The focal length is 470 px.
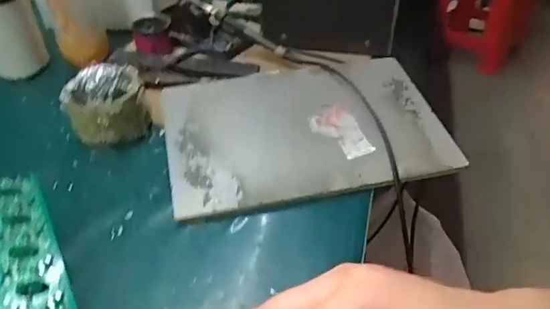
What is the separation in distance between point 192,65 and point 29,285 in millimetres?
398

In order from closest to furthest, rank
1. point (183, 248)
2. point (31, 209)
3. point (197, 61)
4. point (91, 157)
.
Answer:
point (31, 209) < point (183, 248) < point (91, 157) < point (197, 61)

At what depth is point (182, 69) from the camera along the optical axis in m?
0.642

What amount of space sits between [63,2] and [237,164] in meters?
0.380

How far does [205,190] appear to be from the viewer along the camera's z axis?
457 mm

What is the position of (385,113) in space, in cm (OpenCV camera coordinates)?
(12.3, -4.6, 52.1)

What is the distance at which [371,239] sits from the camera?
0.774m

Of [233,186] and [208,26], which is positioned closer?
[233,186]

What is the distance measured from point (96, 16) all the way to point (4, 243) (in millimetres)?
458

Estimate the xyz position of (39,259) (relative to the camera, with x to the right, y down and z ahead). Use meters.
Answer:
(-0.168, 0.075, 0.335)

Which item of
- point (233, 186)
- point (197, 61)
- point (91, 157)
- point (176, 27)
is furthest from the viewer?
point (176, 27)

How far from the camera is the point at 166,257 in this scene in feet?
1.348

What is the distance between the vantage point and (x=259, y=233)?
0.430 meters

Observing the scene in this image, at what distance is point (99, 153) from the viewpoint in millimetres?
526

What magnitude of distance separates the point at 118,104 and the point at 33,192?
0.160 m

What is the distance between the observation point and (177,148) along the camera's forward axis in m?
0.502

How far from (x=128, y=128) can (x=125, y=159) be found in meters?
0.036

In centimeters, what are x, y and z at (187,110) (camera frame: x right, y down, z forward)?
(-9.9, -5.0, 53.2)

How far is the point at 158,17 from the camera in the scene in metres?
0.693

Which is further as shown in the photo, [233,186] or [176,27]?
[176,27]

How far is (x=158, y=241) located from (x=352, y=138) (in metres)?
0.227

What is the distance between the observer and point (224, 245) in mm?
419
